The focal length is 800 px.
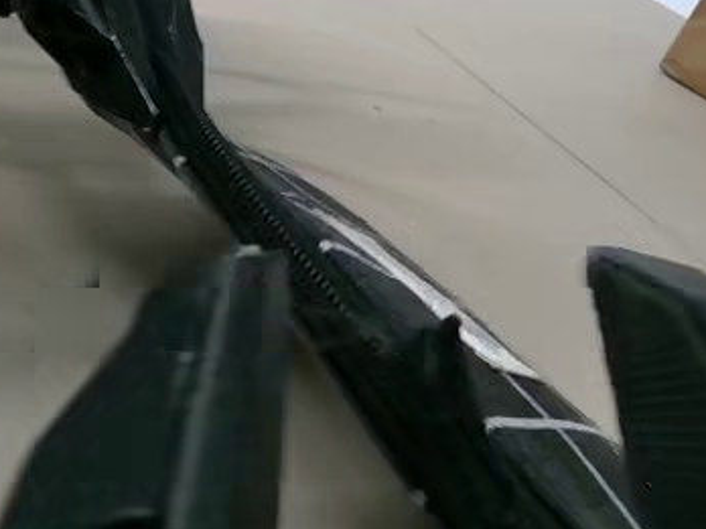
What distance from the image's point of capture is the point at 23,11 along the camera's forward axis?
0.631 feet

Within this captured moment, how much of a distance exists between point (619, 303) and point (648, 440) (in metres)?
0.016

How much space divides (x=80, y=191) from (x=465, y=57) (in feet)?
0.974

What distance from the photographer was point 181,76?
184 mm

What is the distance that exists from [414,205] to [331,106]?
78 mm

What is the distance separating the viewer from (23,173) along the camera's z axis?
0.239 metres

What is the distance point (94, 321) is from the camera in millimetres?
202

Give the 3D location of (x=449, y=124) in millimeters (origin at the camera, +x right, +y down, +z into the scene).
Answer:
(47, -68, 387)

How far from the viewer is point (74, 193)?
0.785 feet

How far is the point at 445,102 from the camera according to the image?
408mm

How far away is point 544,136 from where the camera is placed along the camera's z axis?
1.357 ft

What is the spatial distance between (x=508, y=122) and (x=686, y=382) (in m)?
0.349

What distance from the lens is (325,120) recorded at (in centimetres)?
34.5

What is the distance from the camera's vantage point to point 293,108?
345mm

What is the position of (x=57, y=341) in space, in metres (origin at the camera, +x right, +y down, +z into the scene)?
(-0.071, 0.018, 0.193)

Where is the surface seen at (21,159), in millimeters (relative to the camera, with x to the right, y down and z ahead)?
(-103, -33, 245)
